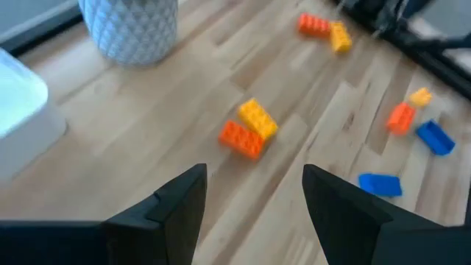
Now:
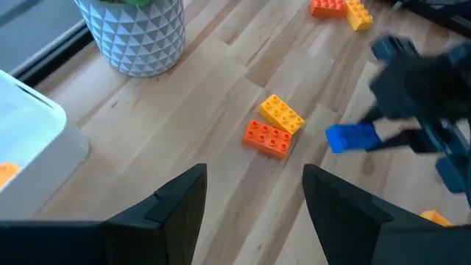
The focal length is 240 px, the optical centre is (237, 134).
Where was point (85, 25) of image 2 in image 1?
[77, 6]
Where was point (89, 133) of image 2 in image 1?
[68, 113]
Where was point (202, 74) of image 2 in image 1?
[188, 71]
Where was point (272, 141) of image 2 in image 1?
[246, 143]
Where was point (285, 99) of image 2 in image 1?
[264, 105]
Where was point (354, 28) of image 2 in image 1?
[334, 48]
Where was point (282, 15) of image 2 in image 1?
[272, 27]
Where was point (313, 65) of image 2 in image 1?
[294, 77]
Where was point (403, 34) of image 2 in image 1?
[377, 61]
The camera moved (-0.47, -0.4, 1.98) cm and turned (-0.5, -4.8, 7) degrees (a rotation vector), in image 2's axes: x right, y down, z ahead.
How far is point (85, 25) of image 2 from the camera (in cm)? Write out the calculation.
Match in image 1: (77, 6)
Lens distortion: small
Without the rotation = (77, 6) rotated by (0.5, 4.8, -7) degrees = (90, 28)
Parallax in x = 90 - 85 = 5 px, too small to triangulate
Estimated depth: about 37.6 cm
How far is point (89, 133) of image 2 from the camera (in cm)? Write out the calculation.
Match in image 1: (68, 113)
Lens distortion: small
Without the rotation = (68, 113) rotated by (0.5, 4.8, -7) degrees = (95, 131)
Parallax in x = 95 - 89 = 6 px, too small to triangulate
Estimated depth: about 32.0 cm
